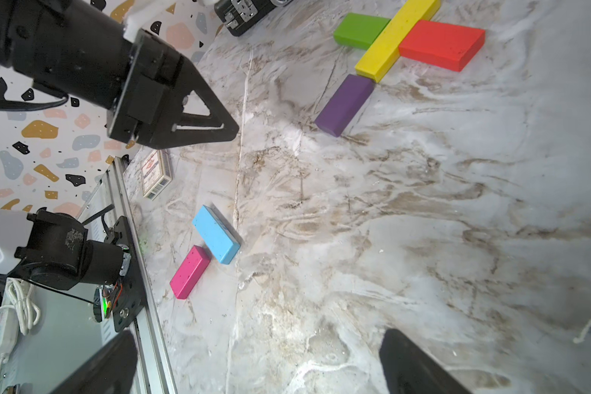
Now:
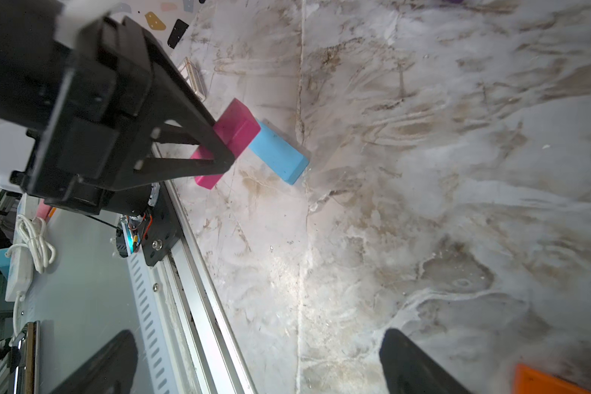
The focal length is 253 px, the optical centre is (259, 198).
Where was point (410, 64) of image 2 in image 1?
[307, 174]
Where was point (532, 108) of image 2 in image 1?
[375, 220]
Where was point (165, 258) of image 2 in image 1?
[131, 325]
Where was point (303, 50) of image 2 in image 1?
[241, 150]
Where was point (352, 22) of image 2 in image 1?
[273, 133]
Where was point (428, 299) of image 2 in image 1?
[311, 370]
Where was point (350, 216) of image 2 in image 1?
[265, 295]
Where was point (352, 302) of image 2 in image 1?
[263, 371]
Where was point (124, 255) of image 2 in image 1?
[99, 319]
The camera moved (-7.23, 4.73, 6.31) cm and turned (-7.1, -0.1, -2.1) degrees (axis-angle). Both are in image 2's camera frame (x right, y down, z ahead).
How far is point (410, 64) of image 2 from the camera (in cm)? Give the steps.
Same point in image 1: (307, 174)
Lens distortion: small, but non-square pixels can throw off triangulation
Estimated depth ~ 21.3 cm
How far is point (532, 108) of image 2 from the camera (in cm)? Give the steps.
Same point in image 1: (375, 220)
Lens distortion: small
With the camera's turn undone = (375, 220) rotated by (7.1, 0.1, 2.1) degrees = (375, 193)
Parallax in x = 375 - 532 = -157 px
Pixels from centre = 375 - 259 = 116 px
Depth = (focal length * move right - pixels from centre * move ahead) / parallax = (253 * (-7.23) - 116 * 6.31) / (-157) = (-1829.19 - 731.96) / (-157) = -2561.15 / (-157) = 16.3 cm
